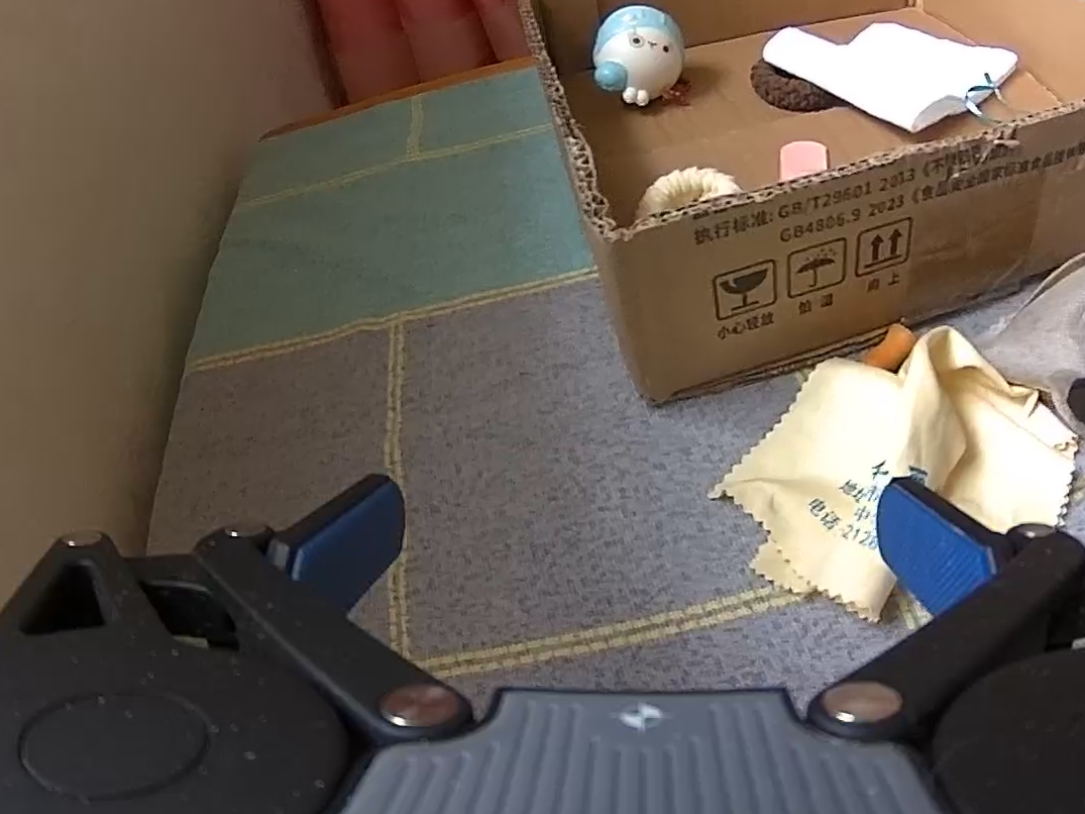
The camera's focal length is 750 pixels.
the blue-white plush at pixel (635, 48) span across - 0.045 metres
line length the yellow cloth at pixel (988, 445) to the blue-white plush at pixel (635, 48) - 0.243 metres
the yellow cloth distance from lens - 0.214 metres
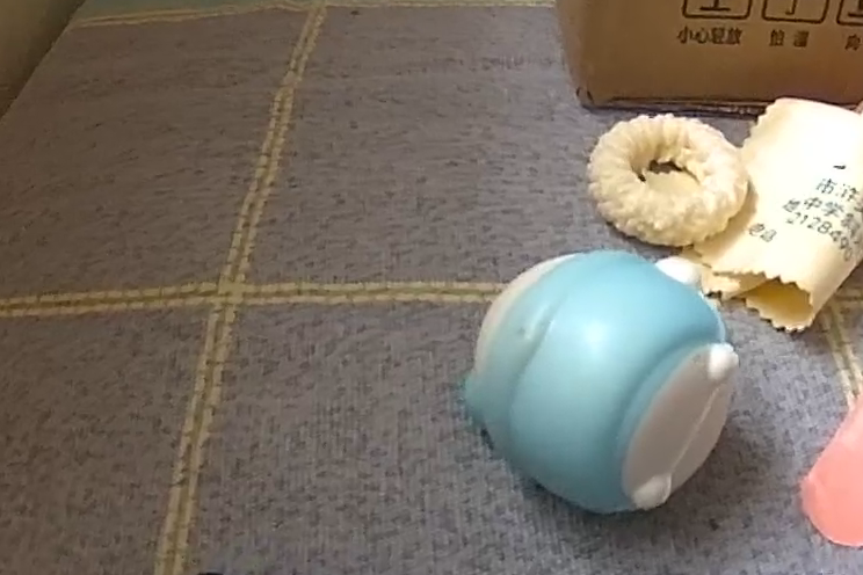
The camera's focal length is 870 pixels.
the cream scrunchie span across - 0.041 metres
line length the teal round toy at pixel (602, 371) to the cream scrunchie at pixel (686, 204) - 0.085 metres
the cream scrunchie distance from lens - 0.206 metres
